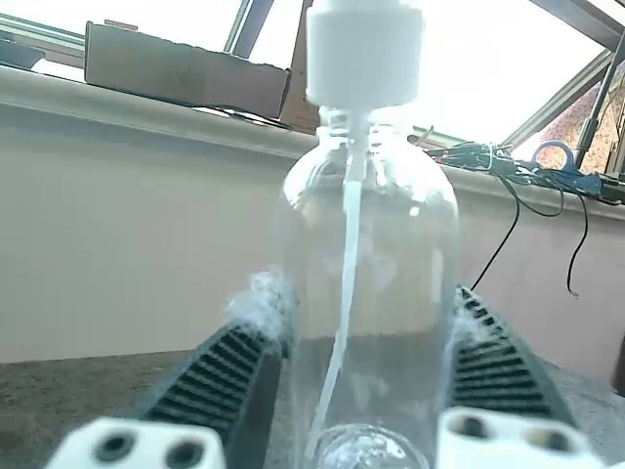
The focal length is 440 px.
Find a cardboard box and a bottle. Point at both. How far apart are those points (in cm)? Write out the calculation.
Cardboard box: pixel (127, 61), depth ≈ 38.9 cm
Bottle: pixel (369, 209), depth ≈ 10.3 cm
Gap in the image plane ≈ 22.9 cm
Depth gap = 38.9 − 10.3 = 28.6 cm
Distance = √(gap in the image plane² + depth gap²) = √(22.9² + 28.6²) = 36.6 cm
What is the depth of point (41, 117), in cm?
39.2
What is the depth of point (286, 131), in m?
0.47
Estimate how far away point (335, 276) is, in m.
0.11
